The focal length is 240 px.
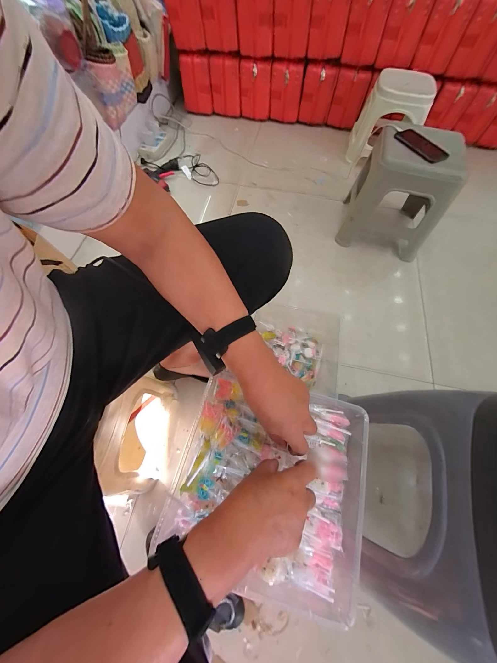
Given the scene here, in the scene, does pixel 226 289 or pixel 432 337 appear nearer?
pixel 226 289

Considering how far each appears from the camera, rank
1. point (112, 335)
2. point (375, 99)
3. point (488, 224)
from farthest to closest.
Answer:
point (375, 99)
point (488, 224)
point (112, 335)

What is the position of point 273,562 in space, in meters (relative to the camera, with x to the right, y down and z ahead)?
(0.032, 0.291, 0.302)

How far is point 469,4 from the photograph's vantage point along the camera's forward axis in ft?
2.81

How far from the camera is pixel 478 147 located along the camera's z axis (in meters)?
1.22

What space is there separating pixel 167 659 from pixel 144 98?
65.40 inches

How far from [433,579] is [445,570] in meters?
0.02

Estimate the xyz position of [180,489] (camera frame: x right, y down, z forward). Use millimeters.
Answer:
(-96, 224, 339)

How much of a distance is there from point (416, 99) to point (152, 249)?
1.31m

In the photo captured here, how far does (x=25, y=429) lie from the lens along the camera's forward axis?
9.45 inches

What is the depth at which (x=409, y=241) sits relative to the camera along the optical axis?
2.938 feet

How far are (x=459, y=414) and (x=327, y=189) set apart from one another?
111.1cm

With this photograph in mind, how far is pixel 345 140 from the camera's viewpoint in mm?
1288

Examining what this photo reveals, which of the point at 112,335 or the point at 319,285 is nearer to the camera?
the point at 112,335

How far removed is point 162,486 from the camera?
633mm

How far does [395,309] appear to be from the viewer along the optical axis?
867 millimetres

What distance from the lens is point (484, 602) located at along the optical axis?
0.24 metres

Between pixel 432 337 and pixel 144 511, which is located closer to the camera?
pixel 144 511

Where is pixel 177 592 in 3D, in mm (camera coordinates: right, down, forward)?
(-57, 210, 193)

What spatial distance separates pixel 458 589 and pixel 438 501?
0.269 ft

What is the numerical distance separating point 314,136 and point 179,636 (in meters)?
1.77

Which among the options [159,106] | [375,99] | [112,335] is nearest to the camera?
[112,335]

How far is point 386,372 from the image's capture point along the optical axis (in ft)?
2.54
